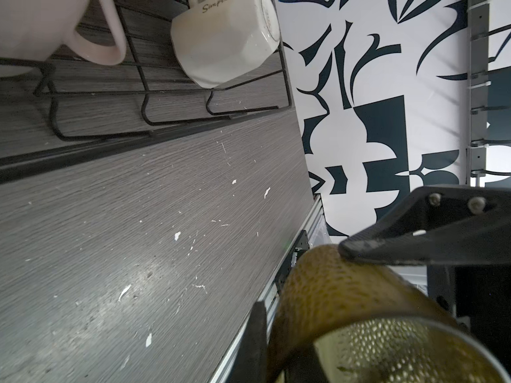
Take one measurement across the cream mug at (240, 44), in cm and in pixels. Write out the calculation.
Real size ≈ 12.2 cm
Opposite edges: (173, 44), (278, 44)
Apparent size = 278 − 173 = 105 px
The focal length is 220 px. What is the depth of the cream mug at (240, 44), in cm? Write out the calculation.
Depth = focal length × real size ÷ apparent size = 220 × 12.2 ÷ 105 = 25.6 cm
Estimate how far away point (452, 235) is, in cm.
8.6
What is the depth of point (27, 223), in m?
0.17
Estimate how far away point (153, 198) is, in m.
0.25
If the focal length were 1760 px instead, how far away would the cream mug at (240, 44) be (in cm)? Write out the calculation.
Depth = focal length × real size ÷ apparent size = 1760 × 12.2 ÷ 105 = 204.5 cm
